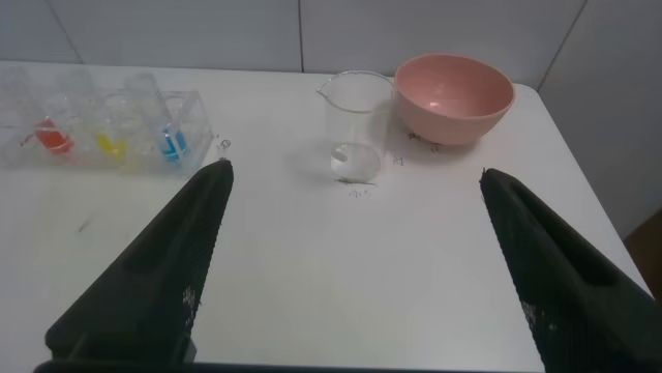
The distance between the lens and the spot at (284, 324) is 300 mm.
Of the spot at (312, 61) and the spot at (100, 154), the more remote from the camera is the spot at (312, 61).
In this image, the depth of the red tube @ (49, 135) is roughly 401 mm.
The depth of the spot at (234, 220) is 375 mm.
The scene depth at the spot at (46, 172) is 427 mm.
From where the picture was taken, the spot at (21, 176) is about 425 mm away.
